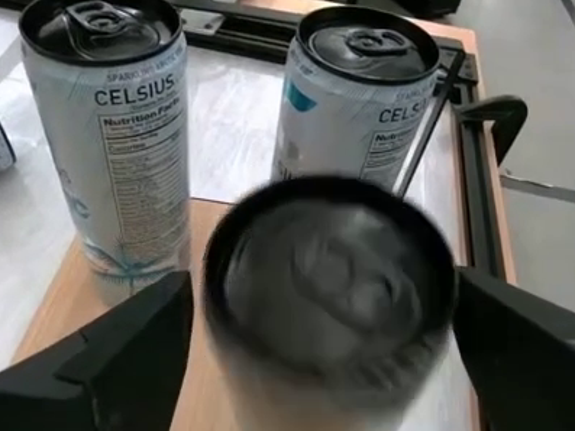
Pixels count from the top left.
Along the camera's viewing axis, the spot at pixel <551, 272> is 1430 millimetres out.
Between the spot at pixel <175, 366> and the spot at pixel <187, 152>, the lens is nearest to the spot at pixel <175, 366>.
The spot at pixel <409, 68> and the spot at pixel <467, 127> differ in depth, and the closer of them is the spot at pixel <409, 68>.
